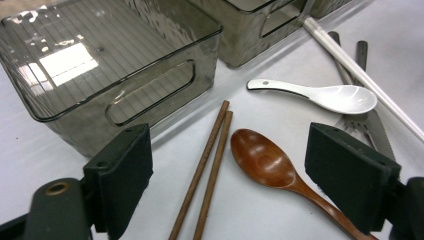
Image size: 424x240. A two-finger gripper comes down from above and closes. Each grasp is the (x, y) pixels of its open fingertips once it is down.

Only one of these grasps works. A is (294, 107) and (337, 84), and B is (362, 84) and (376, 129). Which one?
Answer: A

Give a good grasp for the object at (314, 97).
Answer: [[303, 84], [308, 114]]

